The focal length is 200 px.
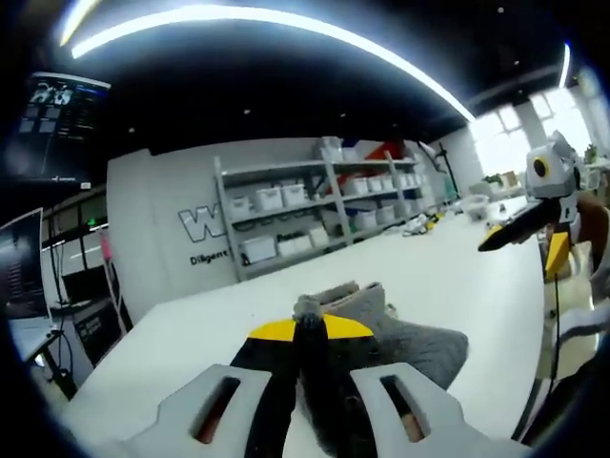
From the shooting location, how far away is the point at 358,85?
2.372 meters

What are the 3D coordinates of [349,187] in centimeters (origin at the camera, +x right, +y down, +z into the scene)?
(66.1, -67.1, 320.5)

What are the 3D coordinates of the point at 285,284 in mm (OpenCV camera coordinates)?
(-96, 231, 813)

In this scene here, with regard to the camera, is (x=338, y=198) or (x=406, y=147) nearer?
(x=338, y=198)

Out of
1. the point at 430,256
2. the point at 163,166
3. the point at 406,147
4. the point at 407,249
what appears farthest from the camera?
the point at 406,147

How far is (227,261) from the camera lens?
259.1 centimetres

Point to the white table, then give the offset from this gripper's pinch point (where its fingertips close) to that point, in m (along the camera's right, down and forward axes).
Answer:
[429, 277], offset (0.307, 0.071, 0.312)

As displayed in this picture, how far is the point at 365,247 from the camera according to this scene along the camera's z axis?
1.194m

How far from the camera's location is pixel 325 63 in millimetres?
1849

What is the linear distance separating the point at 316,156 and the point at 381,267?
2.781 m

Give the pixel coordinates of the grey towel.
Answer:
(400, 339)

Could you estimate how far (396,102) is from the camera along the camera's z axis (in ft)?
9.599

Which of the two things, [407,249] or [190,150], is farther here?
[190,150]

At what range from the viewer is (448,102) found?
262.3cm

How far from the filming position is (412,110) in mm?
3212

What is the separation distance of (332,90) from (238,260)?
258.4 centimetres

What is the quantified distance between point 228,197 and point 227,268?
97.5 centimetres

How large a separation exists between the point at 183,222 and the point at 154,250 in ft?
1.841

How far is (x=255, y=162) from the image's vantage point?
9.774ft
